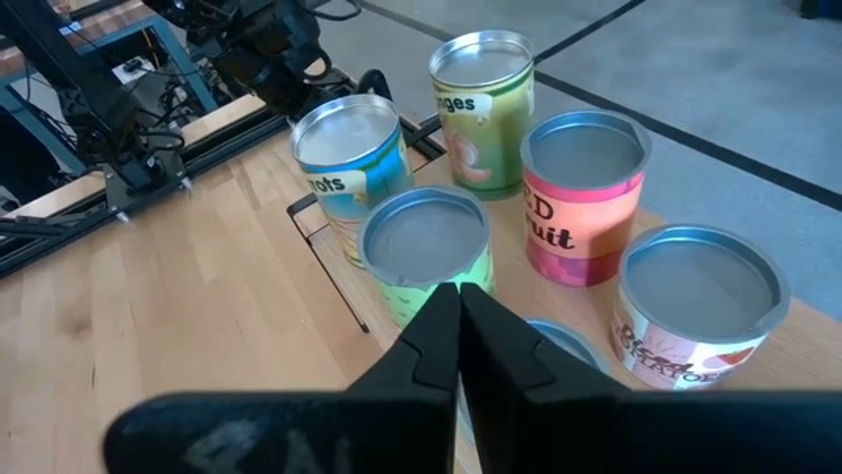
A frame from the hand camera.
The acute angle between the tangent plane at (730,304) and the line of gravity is 84 degrees.
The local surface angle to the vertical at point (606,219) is 1 degree.
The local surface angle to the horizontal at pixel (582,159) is 2 degrees.
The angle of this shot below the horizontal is 47 degrees.
